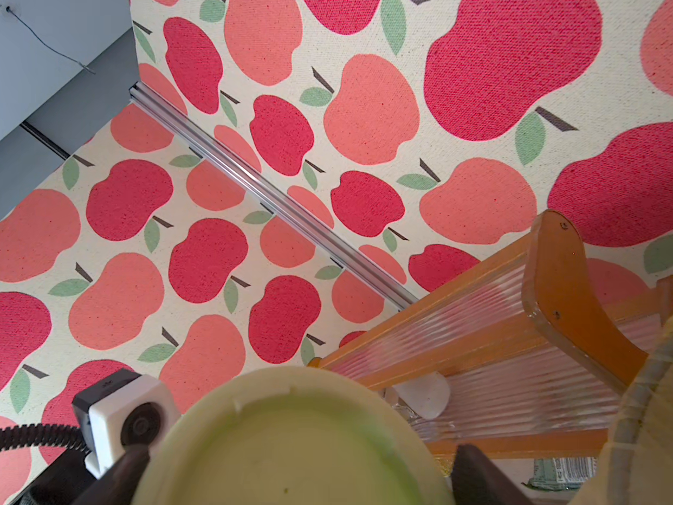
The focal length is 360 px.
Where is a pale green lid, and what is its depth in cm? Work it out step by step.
Location: (293, 494)
Opposite edges: (141, 481), (445, 481)
Size in pixels = 445 - 141 = 304 px
Real size ≈ 7.2 cm
Distance from the camera = focal length × real size / size in pixels = 360 × 7.2 / 304 = 8.5 cm
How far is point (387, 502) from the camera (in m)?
0.087
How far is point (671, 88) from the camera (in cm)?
31.8
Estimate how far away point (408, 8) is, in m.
0.401
